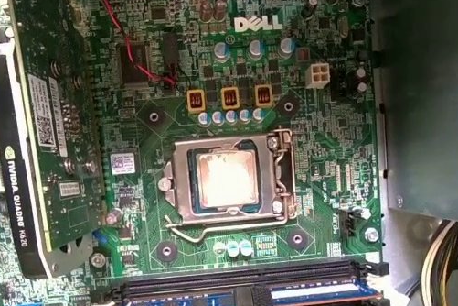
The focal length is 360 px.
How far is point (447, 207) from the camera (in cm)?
16.3
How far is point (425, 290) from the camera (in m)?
0.217
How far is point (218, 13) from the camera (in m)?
0.189
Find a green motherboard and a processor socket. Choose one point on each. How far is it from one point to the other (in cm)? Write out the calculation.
Green motherboard: pixel (197, 136), depth ~ 20.0 cm
Processor socket: pixel (237, 180), depth ~ 19.9 cm
Offset across the image ~ 3.3 cm
Depth offset = 20.0 - 19.9 = 0.1 cm
Straight-line distance = sqrt(offset across the image**2 + depth offset**2) = sqrt(3.3**2 + 0.1**2) = 3.3 cm
